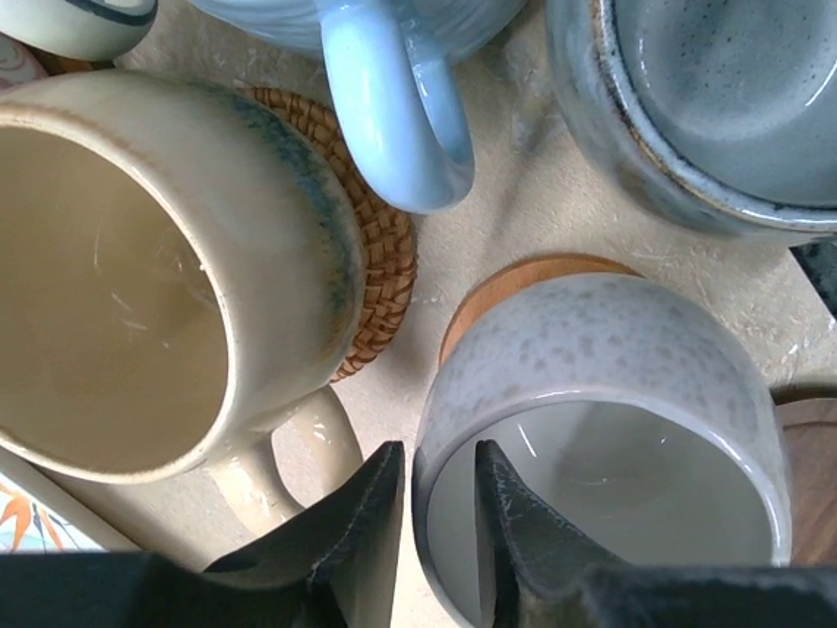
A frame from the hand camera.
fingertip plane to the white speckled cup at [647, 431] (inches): 1.0
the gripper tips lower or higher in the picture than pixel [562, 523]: higher
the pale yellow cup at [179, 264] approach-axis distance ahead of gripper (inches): 2.8
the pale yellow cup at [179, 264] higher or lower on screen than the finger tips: higher
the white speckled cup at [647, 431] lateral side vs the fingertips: right
